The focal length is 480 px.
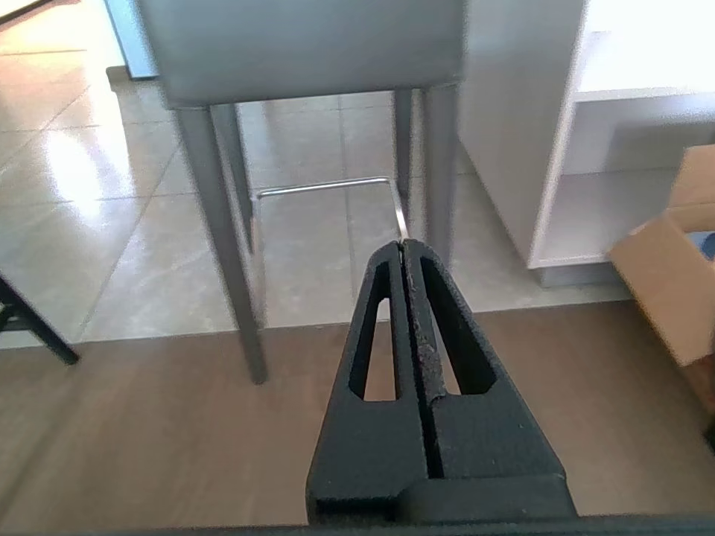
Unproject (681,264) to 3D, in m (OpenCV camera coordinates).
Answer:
(0.565, -0.005, 0.814)

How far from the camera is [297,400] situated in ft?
2.955

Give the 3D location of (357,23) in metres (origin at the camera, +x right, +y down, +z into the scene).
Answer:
(0.002, -0.288, 0.564)

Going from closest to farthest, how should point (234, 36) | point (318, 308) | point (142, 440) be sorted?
point (234, 36), point (142, 440), point (318, 308)

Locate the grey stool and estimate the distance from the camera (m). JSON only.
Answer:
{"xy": [302, 45], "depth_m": 0.573}

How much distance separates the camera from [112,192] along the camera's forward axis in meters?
1.540

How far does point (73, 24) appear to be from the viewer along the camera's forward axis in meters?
3.372

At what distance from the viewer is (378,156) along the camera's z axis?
163.1 centimetres

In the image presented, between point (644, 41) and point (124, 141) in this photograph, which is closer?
point (644, 41)

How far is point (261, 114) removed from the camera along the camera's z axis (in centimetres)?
196.7

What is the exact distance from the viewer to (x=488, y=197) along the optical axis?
4.504 ft

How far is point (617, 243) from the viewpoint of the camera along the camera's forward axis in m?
0.943

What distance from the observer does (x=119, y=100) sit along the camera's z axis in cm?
217.3

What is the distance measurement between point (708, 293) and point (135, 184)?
1553 mm

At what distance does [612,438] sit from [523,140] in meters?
0.578

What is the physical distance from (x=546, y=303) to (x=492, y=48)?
600mm

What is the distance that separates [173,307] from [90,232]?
46.1 centimetres

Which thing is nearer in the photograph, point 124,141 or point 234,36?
point 234,36
